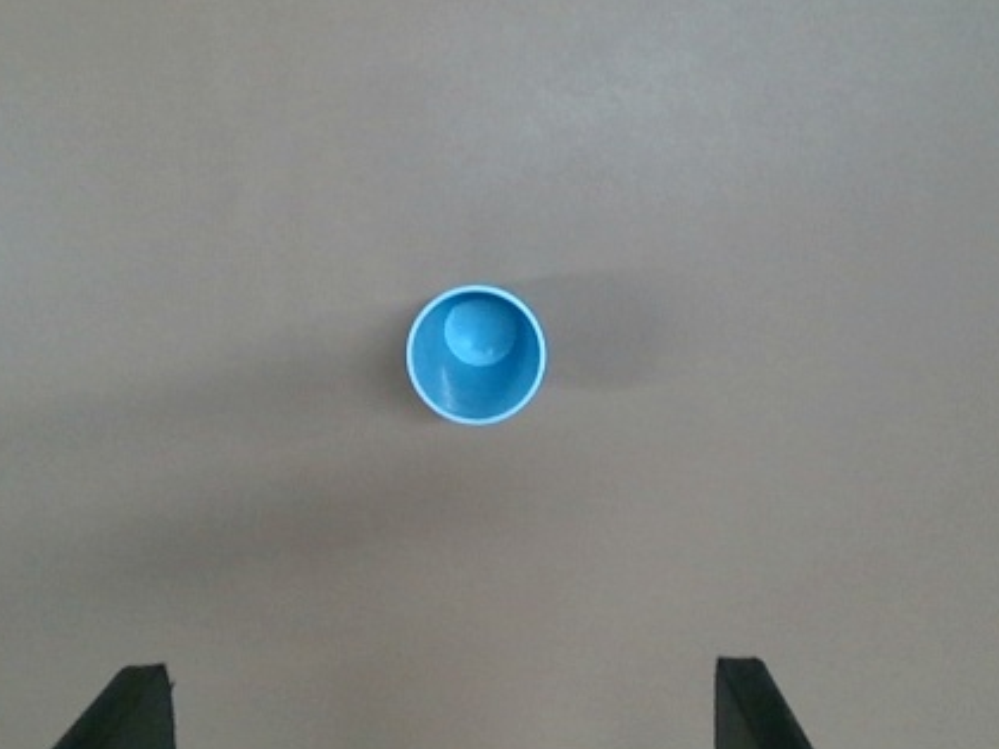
> In 3D, how far are the fingertips from the cup in cm?
44.7 centimetres
